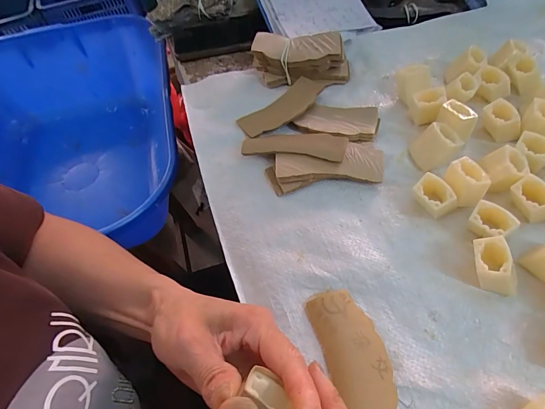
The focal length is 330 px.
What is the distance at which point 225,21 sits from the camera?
22.53 inches

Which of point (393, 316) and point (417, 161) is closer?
point (393, 316)

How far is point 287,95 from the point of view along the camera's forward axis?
433mm

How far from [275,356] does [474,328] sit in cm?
17.5

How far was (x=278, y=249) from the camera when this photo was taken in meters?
0.314

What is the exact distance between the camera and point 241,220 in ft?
1.110

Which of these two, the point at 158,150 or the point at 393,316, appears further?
the point at 158,150

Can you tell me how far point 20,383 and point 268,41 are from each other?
42.8cm

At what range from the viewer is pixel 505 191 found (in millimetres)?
315

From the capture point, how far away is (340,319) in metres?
0.261

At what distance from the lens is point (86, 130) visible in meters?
0.864

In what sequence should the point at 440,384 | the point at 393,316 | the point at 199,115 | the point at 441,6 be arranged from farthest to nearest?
1. the point at 441,6
2. the point at 199,115
3. the point at 393,316
4. the point at 440,384

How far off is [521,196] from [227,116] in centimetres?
33.3

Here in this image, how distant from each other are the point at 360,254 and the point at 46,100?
87.5cm

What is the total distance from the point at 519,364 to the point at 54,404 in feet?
1.020

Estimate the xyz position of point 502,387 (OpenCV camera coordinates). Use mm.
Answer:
(167, 133, 221)

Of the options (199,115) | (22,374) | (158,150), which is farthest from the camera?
(158,150)

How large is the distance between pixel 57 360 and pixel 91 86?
81.3cm

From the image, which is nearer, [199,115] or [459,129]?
[459,129]

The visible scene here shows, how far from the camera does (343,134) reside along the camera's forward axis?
0.375 metres

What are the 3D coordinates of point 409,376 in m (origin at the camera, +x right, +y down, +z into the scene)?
(0.103, 0.129, 0.236)

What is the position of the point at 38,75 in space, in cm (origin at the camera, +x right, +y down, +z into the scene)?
(-53.0, -29.5, 83.9)

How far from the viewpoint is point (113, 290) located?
0.865ft
